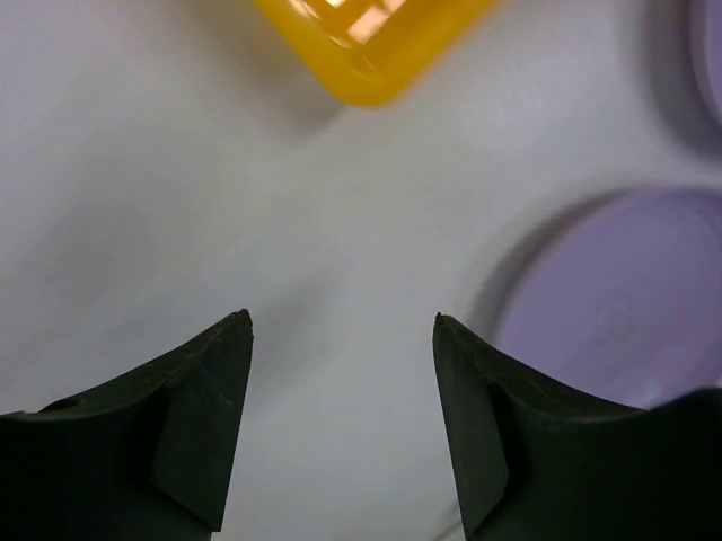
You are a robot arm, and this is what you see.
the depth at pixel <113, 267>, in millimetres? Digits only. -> 216
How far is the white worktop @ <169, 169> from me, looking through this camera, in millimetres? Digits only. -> 203
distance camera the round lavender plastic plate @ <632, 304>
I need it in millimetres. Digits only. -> 297
